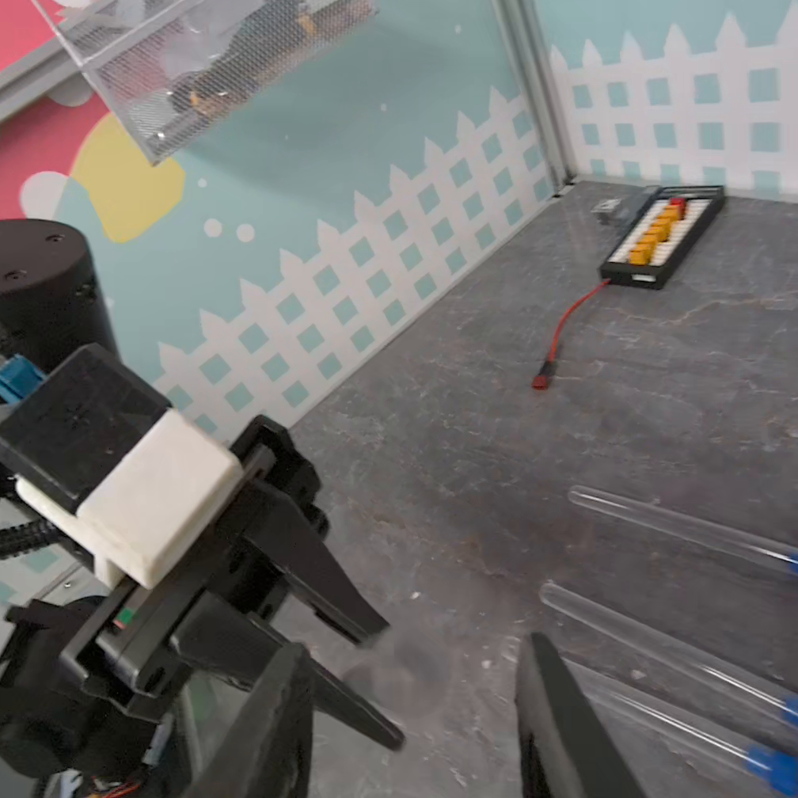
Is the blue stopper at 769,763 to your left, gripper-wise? No.
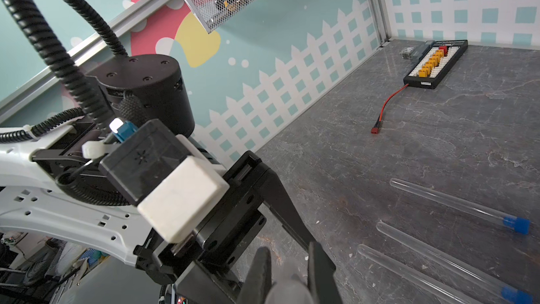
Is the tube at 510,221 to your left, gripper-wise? No.
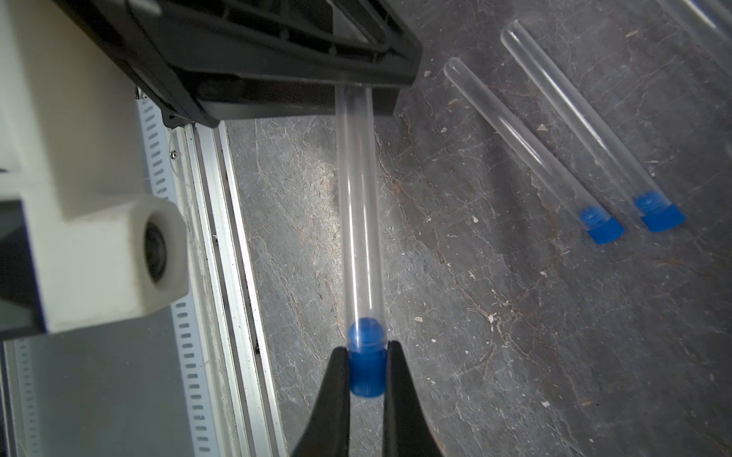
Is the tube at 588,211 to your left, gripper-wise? No.
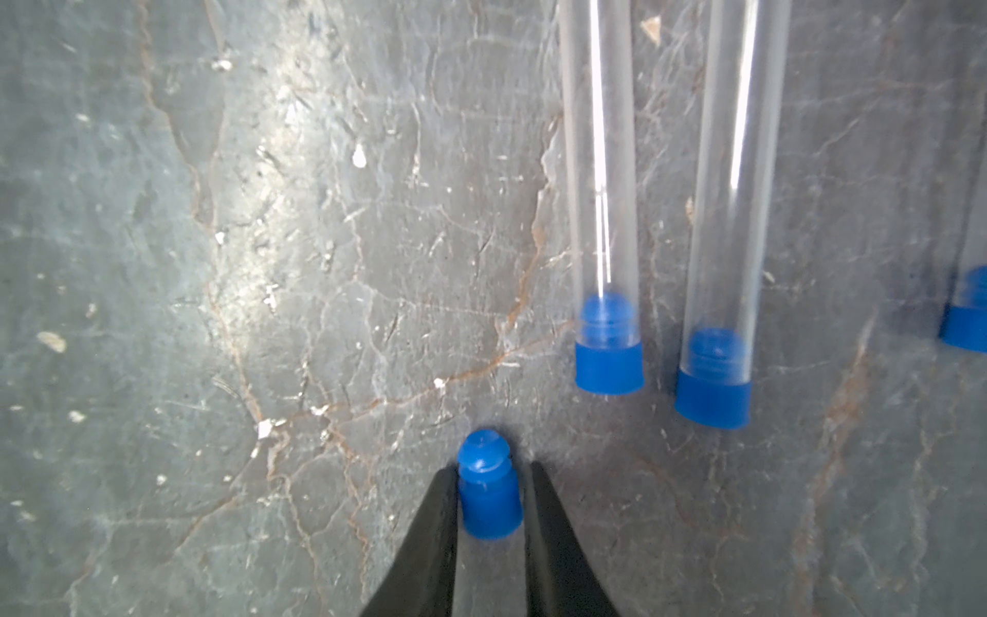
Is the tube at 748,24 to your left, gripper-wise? No.
